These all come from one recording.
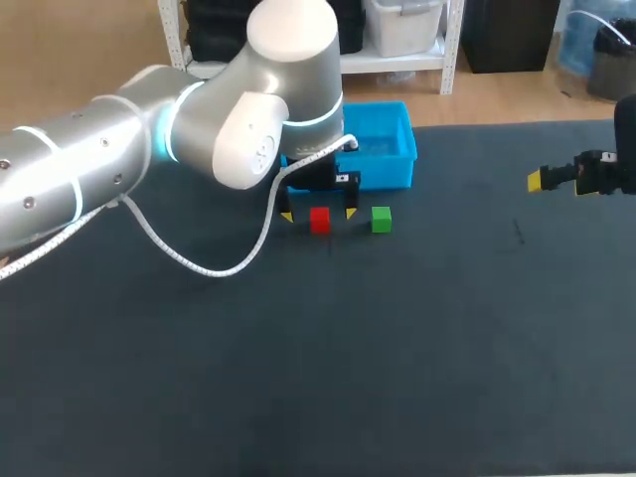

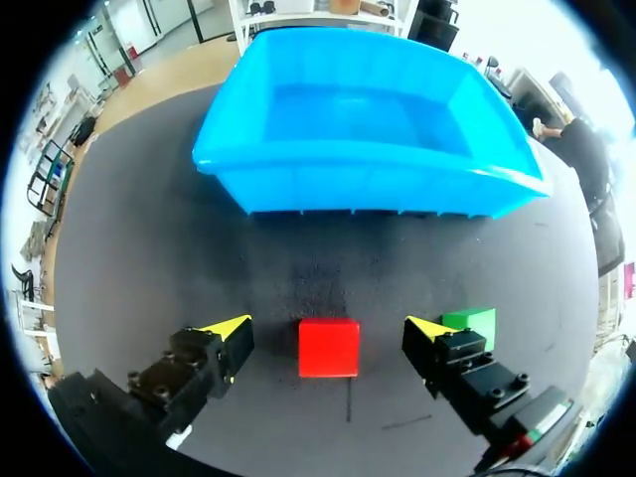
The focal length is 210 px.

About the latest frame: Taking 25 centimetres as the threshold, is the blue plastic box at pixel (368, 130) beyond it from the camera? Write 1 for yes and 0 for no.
0
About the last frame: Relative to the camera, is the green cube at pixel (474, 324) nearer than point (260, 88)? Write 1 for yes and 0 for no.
1
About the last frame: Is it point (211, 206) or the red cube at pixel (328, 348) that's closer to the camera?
The nearer one is the red cube at pixel (328, 348).
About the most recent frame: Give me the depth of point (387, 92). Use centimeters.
Roughly 17.6 centimetres from the viewpoint.
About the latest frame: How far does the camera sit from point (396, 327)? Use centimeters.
Looks like 12.4 centimetres.
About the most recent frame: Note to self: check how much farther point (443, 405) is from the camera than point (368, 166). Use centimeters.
Estimated 2.8 centimetres.
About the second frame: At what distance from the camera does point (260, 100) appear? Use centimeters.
Close to 13.3 centimetres.
